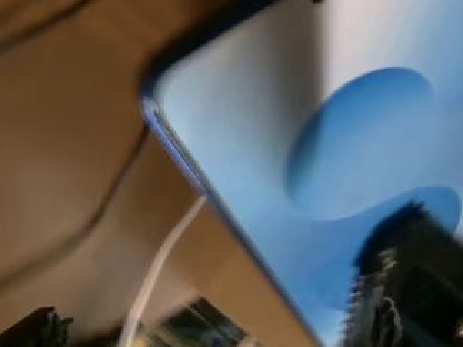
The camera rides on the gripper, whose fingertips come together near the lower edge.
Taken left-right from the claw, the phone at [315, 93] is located 0.020 m to the right.
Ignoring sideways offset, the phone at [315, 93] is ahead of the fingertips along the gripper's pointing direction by 0.026 m.
